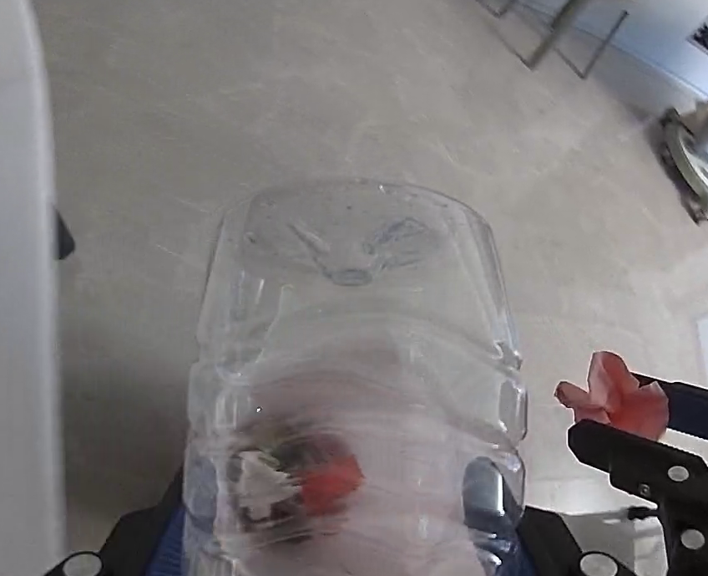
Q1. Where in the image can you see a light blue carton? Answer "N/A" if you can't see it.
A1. N/A

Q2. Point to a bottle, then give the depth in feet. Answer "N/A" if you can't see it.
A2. column 356, row 512, 0.3ft

